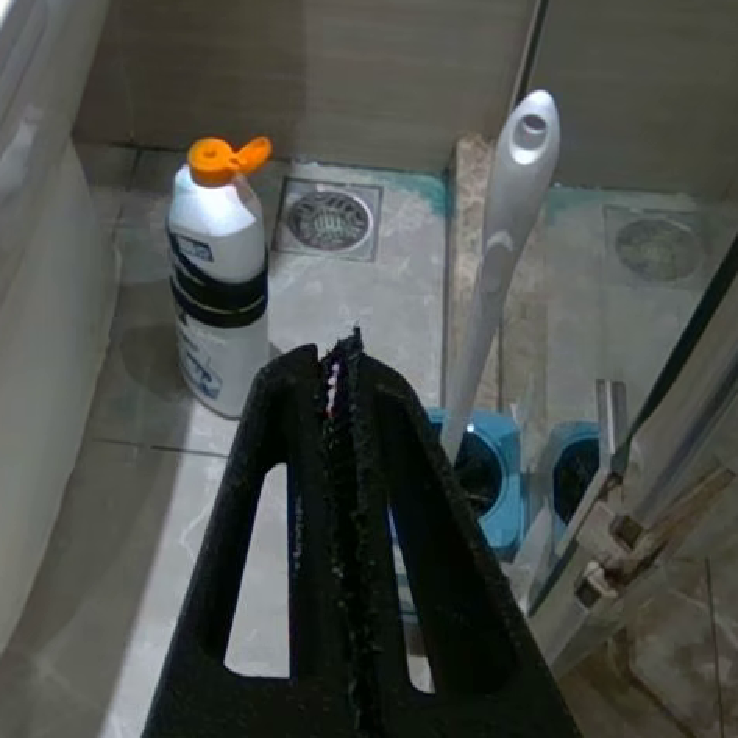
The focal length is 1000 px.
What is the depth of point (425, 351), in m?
0.863
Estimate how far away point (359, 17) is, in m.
0.886
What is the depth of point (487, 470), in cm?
60.4
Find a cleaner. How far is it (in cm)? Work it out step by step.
Location: (219, 278)
Edge pixels: (169, 279), (269, 279)
Span in pixels = 269 - 169 = 100 px
Actual span ~ 7.2 cm
Depth = focal length * actual span / span in pixels = 1000 * 7.2 / 100 = 72.0 cm
